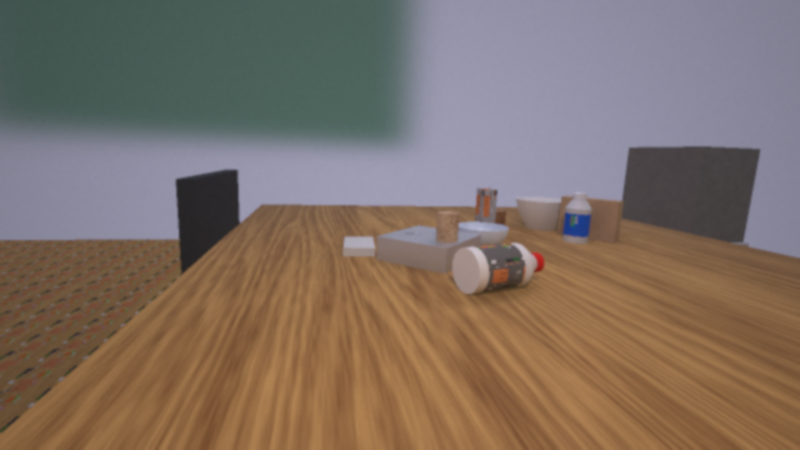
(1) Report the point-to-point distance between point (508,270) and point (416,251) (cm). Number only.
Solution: 17.3
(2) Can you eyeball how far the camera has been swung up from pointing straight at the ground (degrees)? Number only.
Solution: 80
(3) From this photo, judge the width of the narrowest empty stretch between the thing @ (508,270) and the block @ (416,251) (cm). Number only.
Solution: 5.5
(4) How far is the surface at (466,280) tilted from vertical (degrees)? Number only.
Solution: 0
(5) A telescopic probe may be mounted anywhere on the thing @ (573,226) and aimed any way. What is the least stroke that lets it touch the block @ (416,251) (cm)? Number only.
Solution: 28.9
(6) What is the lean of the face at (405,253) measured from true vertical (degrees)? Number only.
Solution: 0
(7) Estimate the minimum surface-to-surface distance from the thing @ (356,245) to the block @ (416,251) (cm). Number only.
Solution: 1.5
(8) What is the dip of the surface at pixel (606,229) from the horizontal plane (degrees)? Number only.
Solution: 90
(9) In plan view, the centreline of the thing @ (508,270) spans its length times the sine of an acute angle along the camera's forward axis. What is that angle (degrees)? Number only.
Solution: 27
